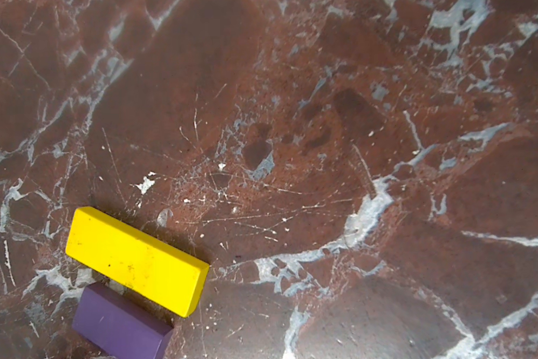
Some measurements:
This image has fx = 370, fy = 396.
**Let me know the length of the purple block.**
Somewhere around 2.5 in.

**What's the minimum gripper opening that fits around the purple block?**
1.3 in or so.

